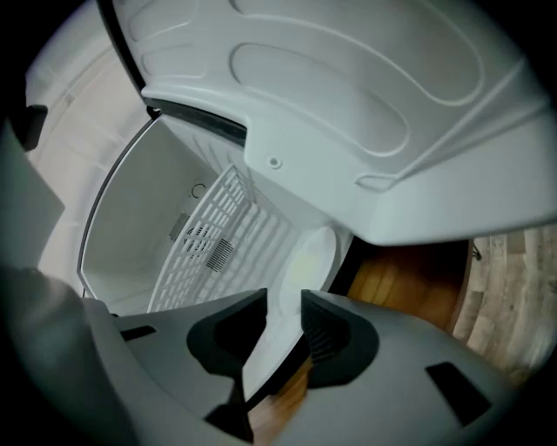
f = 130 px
(1) Checking: how far is the spot at (207, 167) from my camera right now? (Unit: cm) Just the number.
Solution: 31.3
(2) Tell which is farther away: the spot at (251, 139) or the spot at (253, 221).
Solution: spot at (253, 221)
(3) Which of the spot at (219, 289) or the spot at (336, 163) is the shorter distance from the camera?
Solution: spot at (336, 163)
